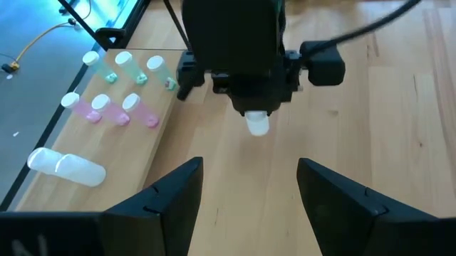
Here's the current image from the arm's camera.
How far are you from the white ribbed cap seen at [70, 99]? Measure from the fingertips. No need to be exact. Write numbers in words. Three hundred sixty-three millimetres
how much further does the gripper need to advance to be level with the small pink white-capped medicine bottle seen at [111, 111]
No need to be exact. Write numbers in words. Two hundred forty-seven millimetres
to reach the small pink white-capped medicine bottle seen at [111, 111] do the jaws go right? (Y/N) N
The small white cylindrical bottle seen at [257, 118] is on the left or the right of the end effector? Right
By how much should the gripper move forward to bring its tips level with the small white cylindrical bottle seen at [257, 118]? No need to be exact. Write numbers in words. Two hundred twenty millimetres
